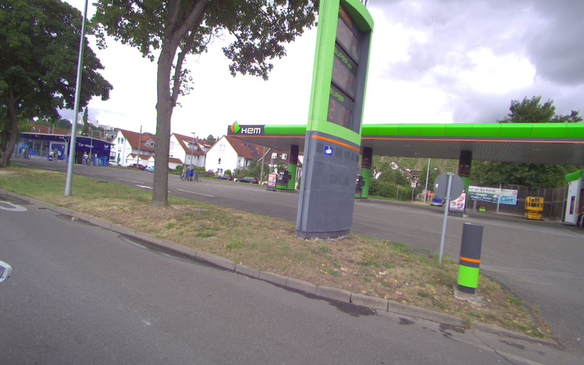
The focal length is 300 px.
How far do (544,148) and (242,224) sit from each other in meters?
19.5

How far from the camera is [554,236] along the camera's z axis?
13032 millimetres

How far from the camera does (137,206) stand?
9045 millimetres

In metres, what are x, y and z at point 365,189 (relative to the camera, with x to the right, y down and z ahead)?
(6.22, -0.13, 25.74)

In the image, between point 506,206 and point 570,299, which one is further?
point 506,206

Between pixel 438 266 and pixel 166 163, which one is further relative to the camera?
pixel 166 163

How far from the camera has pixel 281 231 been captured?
716 cm

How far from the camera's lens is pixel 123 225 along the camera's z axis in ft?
23.9

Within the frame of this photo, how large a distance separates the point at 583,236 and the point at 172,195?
1992cm

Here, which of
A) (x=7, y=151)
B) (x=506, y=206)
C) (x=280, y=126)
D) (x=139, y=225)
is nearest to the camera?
(x=139, y=225)

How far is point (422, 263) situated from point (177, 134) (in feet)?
269

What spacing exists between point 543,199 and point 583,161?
1109 centimetres

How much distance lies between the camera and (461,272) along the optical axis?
5.79 metres

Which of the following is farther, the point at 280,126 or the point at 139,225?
the point at 280,126

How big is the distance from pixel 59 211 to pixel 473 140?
2010cm

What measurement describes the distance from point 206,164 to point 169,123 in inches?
2634

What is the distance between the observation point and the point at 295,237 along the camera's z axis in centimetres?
662

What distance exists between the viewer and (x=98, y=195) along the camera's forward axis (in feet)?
35.9

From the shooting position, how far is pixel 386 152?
91.0 feet

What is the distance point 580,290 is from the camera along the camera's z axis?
5.95m

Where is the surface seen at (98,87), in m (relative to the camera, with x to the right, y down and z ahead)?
(-13.13, -6.71, 20.25)

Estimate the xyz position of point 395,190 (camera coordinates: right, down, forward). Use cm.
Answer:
(1861, -3, 5480)

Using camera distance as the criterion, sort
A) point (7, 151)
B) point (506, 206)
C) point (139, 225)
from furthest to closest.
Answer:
point (506, 206)
point (7, 151)
point (139, 225)
